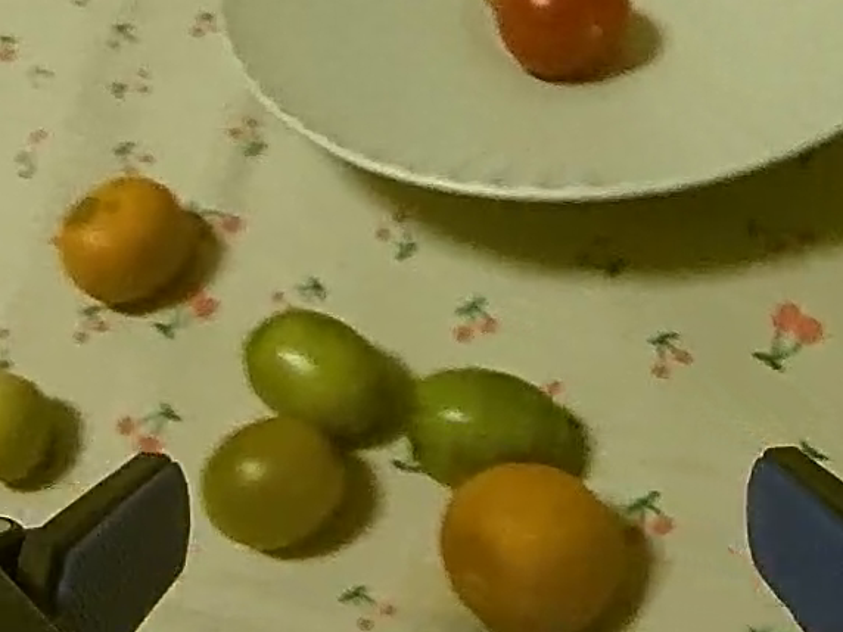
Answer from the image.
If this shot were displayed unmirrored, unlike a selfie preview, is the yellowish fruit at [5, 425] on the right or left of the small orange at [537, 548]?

left

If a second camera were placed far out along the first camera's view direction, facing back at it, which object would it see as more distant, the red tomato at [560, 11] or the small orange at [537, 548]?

the small orange

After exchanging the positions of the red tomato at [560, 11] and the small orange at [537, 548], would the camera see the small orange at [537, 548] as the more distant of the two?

yes

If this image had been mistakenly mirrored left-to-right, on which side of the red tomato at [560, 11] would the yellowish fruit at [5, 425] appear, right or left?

right

